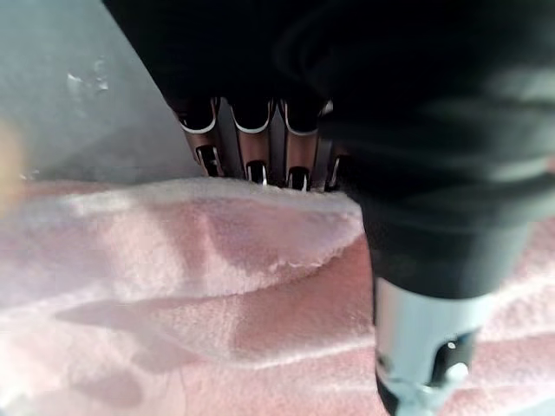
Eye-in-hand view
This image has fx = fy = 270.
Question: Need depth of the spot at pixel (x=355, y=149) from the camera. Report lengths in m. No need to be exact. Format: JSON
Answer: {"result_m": 0.07}

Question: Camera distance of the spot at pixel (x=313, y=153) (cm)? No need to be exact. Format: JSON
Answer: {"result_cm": 10}

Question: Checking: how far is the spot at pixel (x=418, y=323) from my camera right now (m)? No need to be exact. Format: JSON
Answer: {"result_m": 0.08}

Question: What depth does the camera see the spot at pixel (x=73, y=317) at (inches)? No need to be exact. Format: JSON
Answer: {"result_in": 5}

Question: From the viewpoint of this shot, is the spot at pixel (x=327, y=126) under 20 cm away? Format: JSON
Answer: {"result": true}

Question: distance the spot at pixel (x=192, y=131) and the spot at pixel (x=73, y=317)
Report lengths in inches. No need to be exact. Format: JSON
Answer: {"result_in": 5}

